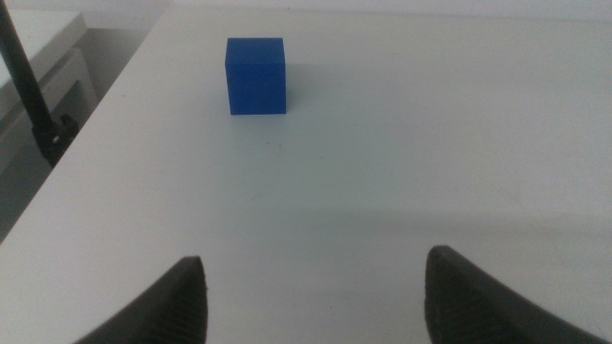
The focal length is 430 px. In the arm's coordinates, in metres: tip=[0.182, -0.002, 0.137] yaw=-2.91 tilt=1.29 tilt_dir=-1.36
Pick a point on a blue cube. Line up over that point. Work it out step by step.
Blue cube: pixel (255, 75)
Going straight down, the gripper lands: below the picture
Gap right in the picture ≈ -0.042 m
Gap up in the picture ≈ 0.267 m
Picture right, in the arm's axes = (cos(yaw), sin(yaw)) = (cos(-2.91), sin(-2.91)) = (-0.973, -0.230)
Picture up, in the arm's axes = (-sin(yaw), cos(yaw)) = (0.230, -0.973)
Move = gap right · picture right + gap up · picture up = -0.042 · (-0.973, -0.230) + 0.267 · (0.230, -0.973) = (0.102, -0.250) m
Target = tip + move = (0.182, -0.002) + (0.102, -0.250) = (0.284, -0.252) m
Distance to move = √(0.102² + (-0.250)²) = 0.270 m
Lined up before moving (within 0.02 m)? 0.270 ≥ 0.02, so no
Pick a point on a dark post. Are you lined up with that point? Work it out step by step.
Dark post: pixel (28, 96)
Going straight down, the gripper lands: below the picture
Gap right in the picture ≈ -0.273 m
Gap up in the picture ≈ 0.319 m
Picture right, in the arm's axes = (cos(yaw), sin(yaw)) = (cos(-2.91), sin(-2.91)) = (-0.973, -0.230)
Picture up, in the arm's axes = (-sin(yaw), cos(yaw)) = (0.230, -0.973)
Move = gap right · picture right + gap up · picture up = -0.273 · (-0.973, -0.230) + 0.319 · (0.230, -0.973) = (0.339, -0.248) m
Target = tip + move = (0.182, -0.002) + (0.339, -0.248) = (0.521, -0.250) m
Distance to move = √(0.339² + (-0.248)²) = 0.420 m
Lined up (within 0.02 m)? 0.420 ≥ 0.02, so no
